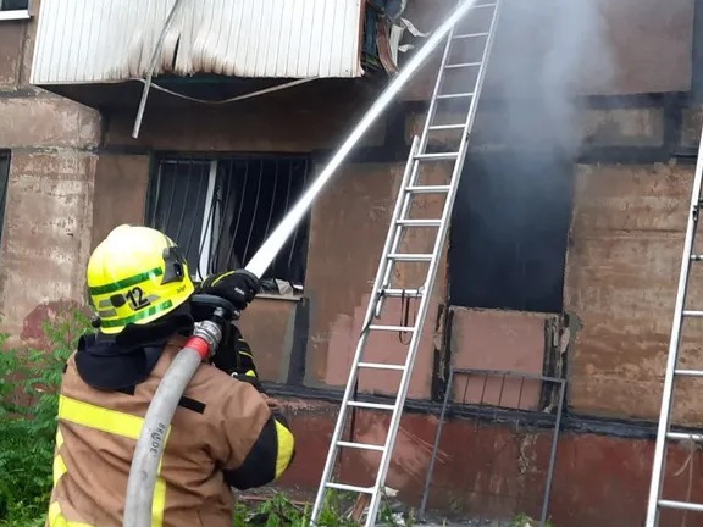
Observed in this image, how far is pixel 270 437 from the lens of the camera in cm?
233

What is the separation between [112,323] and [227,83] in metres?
4.60

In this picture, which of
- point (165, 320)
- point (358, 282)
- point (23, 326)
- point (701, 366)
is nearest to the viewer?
point (165, 320)

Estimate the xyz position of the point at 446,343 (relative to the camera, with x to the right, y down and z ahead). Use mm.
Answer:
(671, 564, 6333)

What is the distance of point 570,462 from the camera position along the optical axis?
580 cm

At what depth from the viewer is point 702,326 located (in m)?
5.57

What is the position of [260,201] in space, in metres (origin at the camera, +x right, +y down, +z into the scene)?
(-0.74, -0.50, 7.28)

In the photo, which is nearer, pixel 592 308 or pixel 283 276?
pixel 592 308

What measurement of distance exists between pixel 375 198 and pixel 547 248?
1.34 meters

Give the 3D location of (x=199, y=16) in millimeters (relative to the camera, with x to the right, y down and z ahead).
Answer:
(-1126, -1833, 6575)

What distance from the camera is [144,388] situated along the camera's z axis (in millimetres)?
2282

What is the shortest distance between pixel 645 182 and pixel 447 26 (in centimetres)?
168

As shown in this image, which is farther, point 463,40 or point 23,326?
point 23,326

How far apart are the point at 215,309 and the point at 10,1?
740cm

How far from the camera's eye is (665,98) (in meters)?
5.84

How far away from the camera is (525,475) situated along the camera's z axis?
5912 mm

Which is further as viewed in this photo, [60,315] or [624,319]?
[60,315]

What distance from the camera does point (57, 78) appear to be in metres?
7.04

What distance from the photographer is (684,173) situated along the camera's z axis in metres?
5.75

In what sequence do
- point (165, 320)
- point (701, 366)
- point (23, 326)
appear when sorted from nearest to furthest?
point (165, 320) < point (701, 366) < point (23, 326)

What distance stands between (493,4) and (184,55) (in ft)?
7.50

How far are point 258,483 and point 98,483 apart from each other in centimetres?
40

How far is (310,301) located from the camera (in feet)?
22.4
